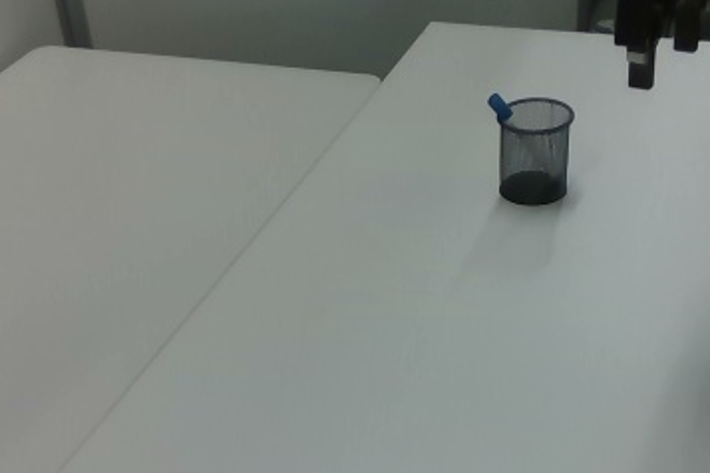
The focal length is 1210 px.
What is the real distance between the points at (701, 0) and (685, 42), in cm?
4.3
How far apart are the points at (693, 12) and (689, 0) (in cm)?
1.1
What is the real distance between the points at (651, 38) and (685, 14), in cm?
9.9
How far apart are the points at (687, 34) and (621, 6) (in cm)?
13.0
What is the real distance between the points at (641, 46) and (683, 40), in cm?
12.4
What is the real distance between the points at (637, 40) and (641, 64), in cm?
3.3
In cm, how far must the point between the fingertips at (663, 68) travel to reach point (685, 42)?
4.4
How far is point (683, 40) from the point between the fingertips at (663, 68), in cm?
4.5
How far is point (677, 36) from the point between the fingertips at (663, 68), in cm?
4.6
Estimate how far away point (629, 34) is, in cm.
102.8
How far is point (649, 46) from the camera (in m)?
1.03
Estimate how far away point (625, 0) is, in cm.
100.4
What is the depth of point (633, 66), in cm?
104.6
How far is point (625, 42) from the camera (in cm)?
101.9
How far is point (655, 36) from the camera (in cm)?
102.8
